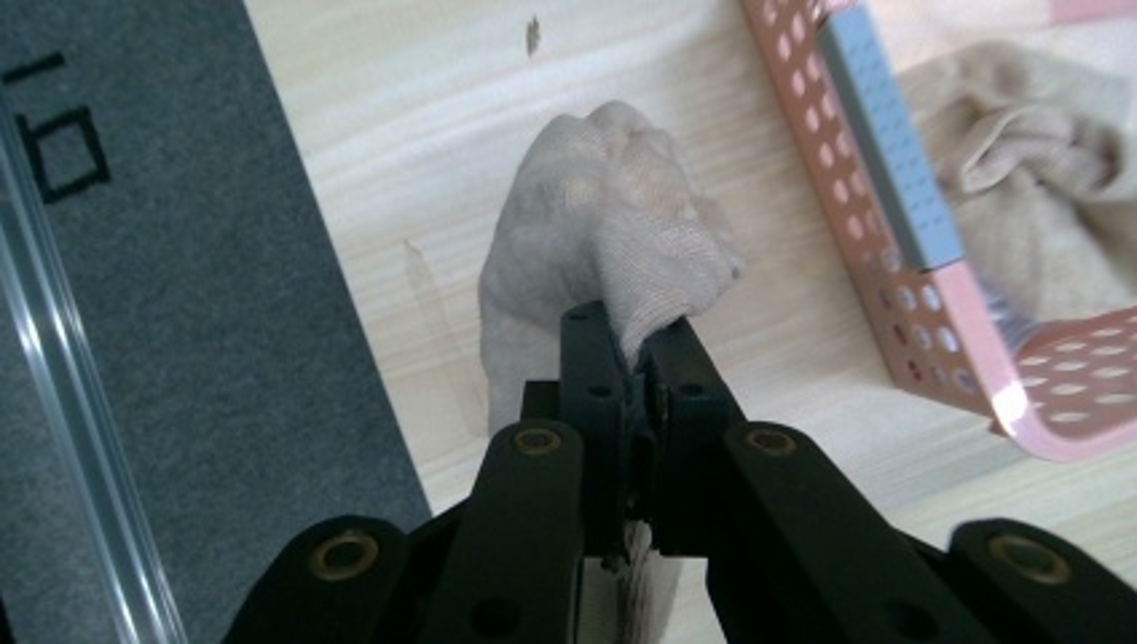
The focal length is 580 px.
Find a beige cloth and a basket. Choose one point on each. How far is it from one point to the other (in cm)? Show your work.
Beige cloth: pixel (1020, 114), depth ≈ 20.1 cm
Basket: pixel (1055, 393), depth ≈ 19.7 cm
Offset across the image ≈ 9.7 cm
Depth offset = 20.1 - 19.7 = 0.4 cm
Straight-line distance = √(offset across the image² + depth offset²) = √(9.7² + 0.4²) = 9.7 cm
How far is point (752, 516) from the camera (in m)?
0.065
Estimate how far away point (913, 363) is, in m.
0.228
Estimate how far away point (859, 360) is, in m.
0.250
